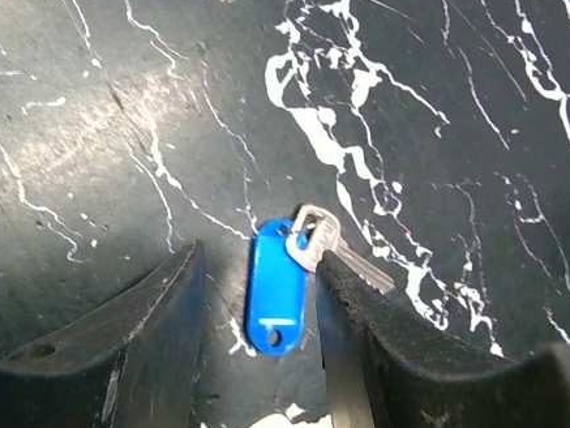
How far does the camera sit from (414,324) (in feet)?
0.302

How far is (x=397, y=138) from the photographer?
22.0cm

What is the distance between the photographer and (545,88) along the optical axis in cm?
26.6

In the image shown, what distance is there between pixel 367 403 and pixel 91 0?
15.4 cm

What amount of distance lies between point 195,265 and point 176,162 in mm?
57

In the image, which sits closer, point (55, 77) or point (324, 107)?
point (55, 77)

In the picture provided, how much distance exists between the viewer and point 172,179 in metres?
0.174

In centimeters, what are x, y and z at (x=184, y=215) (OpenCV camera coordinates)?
(-3.5, 0.1, 17.5)

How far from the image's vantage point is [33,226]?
0.503ft

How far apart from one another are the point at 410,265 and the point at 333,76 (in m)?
0.085

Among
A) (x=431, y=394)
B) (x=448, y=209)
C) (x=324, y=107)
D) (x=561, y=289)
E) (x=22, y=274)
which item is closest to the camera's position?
(x=431, y=394)

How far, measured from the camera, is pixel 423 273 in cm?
22.1

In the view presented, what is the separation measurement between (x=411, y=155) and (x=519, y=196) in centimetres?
6.8

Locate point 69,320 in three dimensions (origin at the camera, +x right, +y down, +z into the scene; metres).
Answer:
(-0.067, 0.033, 0.157)

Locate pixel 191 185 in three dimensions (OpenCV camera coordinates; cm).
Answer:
(-3.3, -1.0, 17.7)

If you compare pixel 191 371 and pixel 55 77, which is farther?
pixel 55 77

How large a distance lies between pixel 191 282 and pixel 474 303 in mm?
157

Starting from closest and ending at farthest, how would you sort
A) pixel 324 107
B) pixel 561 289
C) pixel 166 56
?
pixel 166 56, pixel 324 107, pixel 561 289

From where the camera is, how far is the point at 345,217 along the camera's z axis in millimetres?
205

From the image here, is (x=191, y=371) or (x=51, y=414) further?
(x=191, y=371)

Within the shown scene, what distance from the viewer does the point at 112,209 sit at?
0.164 meters

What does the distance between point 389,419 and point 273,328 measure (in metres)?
0.123

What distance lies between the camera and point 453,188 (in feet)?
0.761
